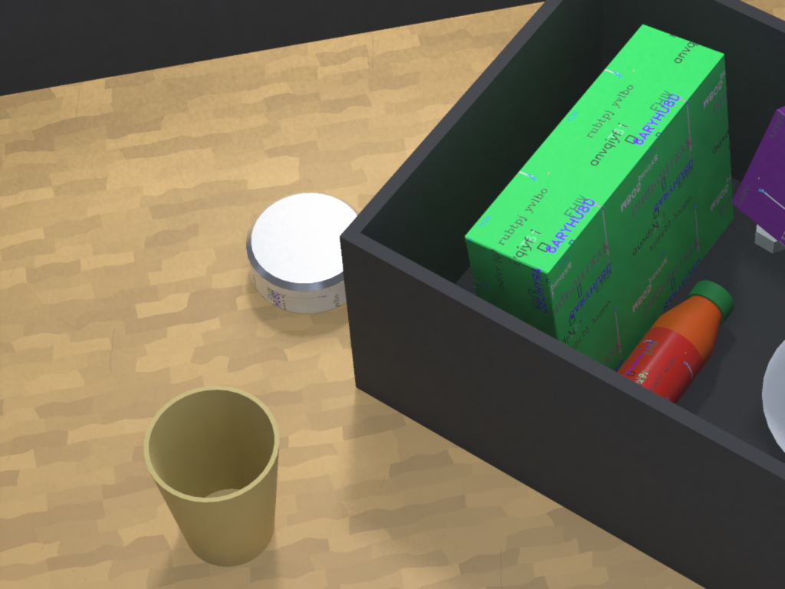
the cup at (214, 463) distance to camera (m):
1.41
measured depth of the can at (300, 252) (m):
1.51
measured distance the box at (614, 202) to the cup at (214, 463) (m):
0.31
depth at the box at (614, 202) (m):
1.36
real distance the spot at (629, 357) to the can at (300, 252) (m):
0.24
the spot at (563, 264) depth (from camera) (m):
1.33
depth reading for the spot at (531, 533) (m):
1.41
